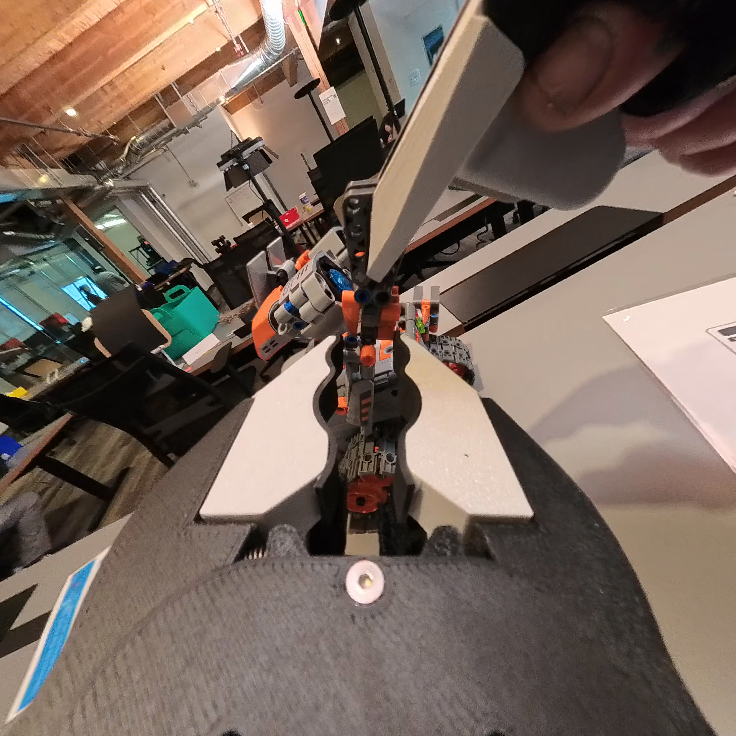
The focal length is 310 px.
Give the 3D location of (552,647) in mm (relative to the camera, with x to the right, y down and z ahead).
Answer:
(25, 38, 43)

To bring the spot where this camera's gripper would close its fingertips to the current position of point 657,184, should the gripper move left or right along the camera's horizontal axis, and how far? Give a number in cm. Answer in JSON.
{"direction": "right", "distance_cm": 37.3}

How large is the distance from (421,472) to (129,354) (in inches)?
54.11

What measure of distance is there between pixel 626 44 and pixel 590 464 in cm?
21.4

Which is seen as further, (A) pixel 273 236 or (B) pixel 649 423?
(A) pixel 273 236

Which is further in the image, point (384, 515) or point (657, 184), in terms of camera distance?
point (657, 184)

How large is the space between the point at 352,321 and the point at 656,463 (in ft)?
0.682

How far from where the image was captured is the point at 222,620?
0.045m

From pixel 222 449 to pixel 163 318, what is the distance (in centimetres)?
214.5

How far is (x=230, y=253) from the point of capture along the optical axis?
7.993ft

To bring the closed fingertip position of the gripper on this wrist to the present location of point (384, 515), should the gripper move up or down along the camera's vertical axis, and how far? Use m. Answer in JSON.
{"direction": "down", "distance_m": 0.105}

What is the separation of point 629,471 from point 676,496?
23mm

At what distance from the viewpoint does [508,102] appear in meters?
0.078

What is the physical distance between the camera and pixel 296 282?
0.151 metres

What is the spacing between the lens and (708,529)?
15.9 cm

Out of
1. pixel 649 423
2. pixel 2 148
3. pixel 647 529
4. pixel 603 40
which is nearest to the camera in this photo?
pixel 603 40

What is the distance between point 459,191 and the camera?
1.801 meters

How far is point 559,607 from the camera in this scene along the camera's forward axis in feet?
0.153

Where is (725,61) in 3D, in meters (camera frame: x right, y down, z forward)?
(0.074, -0.063, 0.064)

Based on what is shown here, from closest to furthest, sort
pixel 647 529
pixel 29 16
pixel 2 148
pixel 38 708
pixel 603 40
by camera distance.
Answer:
pixel 38 708
pixel 603 40
pixel 647 529
pixel 29 16
pixel 2 148

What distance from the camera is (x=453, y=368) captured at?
0.271 meters

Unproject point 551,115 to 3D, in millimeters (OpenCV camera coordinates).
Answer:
(45, -62, 76)

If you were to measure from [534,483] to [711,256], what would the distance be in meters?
0.368

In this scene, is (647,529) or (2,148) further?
(2,148)

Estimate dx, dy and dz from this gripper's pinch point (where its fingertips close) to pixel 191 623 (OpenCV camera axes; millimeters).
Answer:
(-26, 52, -107)

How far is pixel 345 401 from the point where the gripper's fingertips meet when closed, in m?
0.042

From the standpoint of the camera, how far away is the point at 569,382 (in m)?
0.255
